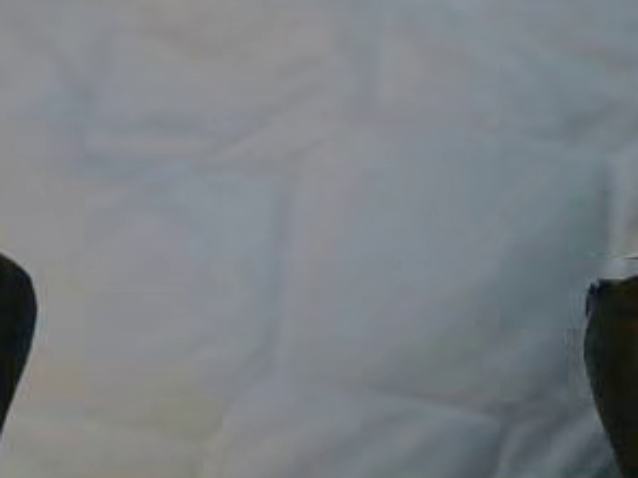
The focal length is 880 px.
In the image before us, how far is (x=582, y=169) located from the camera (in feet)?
1.12

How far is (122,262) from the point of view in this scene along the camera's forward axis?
0.33 meters

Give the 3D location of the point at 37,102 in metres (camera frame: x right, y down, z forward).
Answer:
(-0.123, -0.059, 0.379)

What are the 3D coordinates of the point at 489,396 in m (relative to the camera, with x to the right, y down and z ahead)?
(0.060, 0.056, 0.324)

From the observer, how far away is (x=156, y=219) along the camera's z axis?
1.108 feet

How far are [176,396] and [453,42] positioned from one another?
17.6cm

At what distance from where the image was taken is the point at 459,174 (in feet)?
1.10

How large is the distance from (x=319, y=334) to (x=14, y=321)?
0.22 metres

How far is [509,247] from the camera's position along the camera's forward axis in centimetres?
32.9

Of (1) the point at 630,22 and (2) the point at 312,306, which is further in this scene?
(1) the point at 630,22

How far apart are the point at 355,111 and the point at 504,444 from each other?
5.36 inches

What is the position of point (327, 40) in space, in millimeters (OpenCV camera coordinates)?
(3, -82, 368)

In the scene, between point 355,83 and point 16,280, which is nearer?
point 16,280

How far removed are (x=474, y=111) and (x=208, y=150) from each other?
0.340 ft

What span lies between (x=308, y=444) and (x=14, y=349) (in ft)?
0.72

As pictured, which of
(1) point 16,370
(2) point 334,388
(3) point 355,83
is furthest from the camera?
(3) point 355,83

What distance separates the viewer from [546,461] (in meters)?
0.34

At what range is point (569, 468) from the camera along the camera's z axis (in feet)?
1.16

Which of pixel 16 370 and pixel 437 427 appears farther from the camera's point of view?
pixel 437 427

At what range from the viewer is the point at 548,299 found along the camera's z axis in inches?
13.01

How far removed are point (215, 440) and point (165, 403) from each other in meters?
0.02

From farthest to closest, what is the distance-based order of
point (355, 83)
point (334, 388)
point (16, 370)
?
point (355, 83)
point (334, 388)
point (16, 370)

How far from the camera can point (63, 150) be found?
1.191 ft
